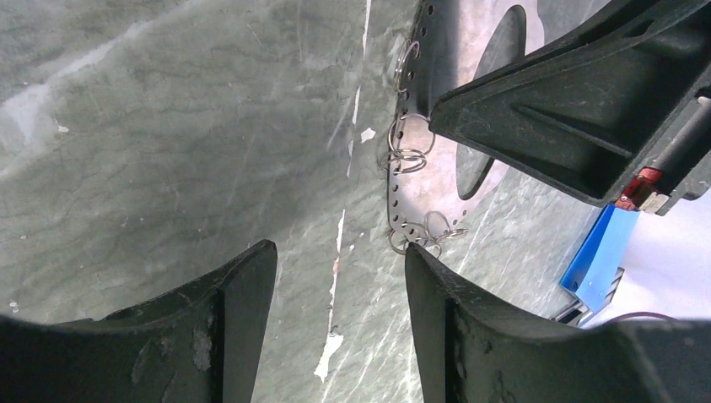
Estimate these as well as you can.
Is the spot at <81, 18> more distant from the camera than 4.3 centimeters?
yes

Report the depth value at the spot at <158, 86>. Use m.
0.114 meters

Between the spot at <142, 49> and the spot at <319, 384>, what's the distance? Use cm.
19.9 centimeters

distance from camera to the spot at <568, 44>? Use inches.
5.9 inches

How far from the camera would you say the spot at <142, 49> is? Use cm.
10.8 centimeters

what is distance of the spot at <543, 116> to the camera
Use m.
0.149 meters

